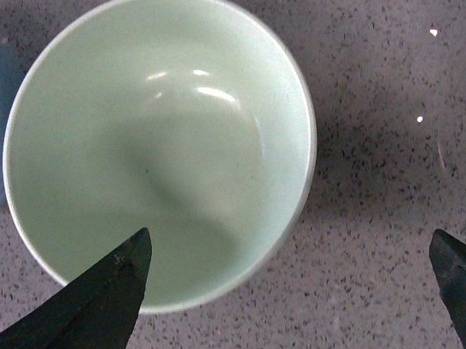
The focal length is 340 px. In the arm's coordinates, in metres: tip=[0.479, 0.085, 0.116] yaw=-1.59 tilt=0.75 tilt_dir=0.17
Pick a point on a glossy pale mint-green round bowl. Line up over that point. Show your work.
Glossy pale mint-green round bowl: pixel (161, 118)
Spot straight below the gripper: (287, 236)
Offset right in the picture ≈ -0.073 m
Offset up in the picture ≈ 0.063 m
Picture right, in the arm's axes = (cos(yaw), sin(yaw)) = (cos(-1.59), sin(-1.59)) = (-0.019, -1.000)
Picture up, in the arm's axes = (-sin(yaw), cos(yaw)) = (1.000, -0.019)
Move = offset right * picture right + offset up * picture up = -0.073 * (-0.019, -1.000) + 0.063 * (1.000, -0.019) = (0.064, 0.072) m
Goal = tip + move = (0.479, 0.085) + (0.064, 0.072) = (0.543, 0.157) m
Length of the move = sqrt(0.064^2 + 0.072^2) = 0.096 m
Lined up to begin with (within 0.02 m)? 0.096 >= 0.02, so no
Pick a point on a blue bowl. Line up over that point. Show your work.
Blue bowl: pixel (2, 72)
Spot straight below the gripper: (287, 236)
Offset right in the picture ≈ -0.128 m
Offset up in the picture ≈ 0.071 m
Picture right, in the arm's axes = (cos(yaw), sin(yaw)) = (cos(-1.59), sin(-1.59)) = (-0.019, -1.000)
Picture up, in the arm's axes = (-sin(yaw), cos(yaw)) = (1.000, -0.019)
Move = offset right * picture right + offset up * picture up = -0.128 * (-0.019, -1.000) + 0.071 * (1.000, -0.019) = (0.073, 0.127) m
Goal = tip + move = (0.479, 0.085) + (0.073, 0.127) = (0.552, 0.212) m
Length of the move = sqrt(0.073^2 + 0.127^2) = 0.146 m
Lined up to begin with (within 0.02 m)? 0.146 >= 0.02, so no
